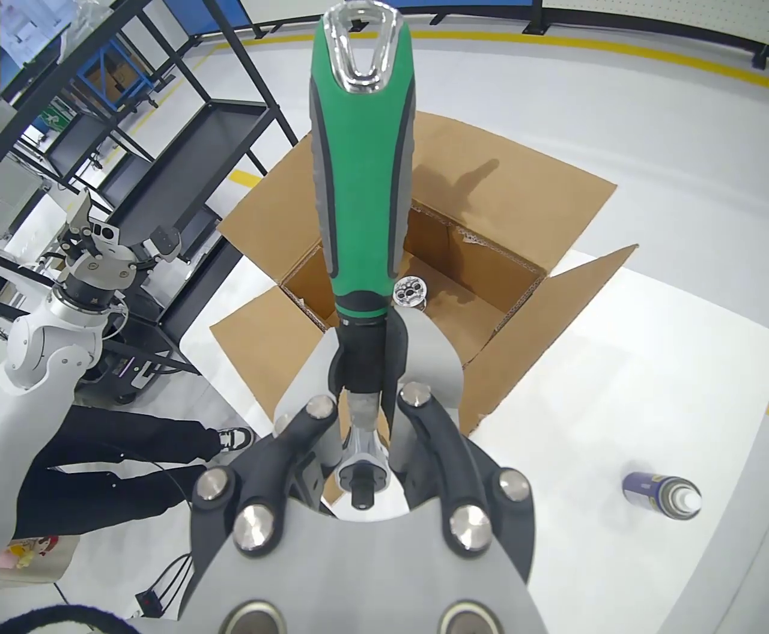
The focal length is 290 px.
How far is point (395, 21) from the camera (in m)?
0.065
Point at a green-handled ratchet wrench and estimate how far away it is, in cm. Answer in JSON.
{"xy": [361, 113], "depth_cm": 7.1}
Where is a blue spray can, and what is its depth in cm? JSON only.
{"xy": [671, 496], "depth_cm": 27.1}
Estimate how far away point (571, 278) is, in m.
0.259
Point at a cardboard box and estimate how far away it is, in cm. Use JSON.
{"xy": [497, 212], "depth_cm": 36.7}
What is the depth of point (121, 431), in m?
0.813
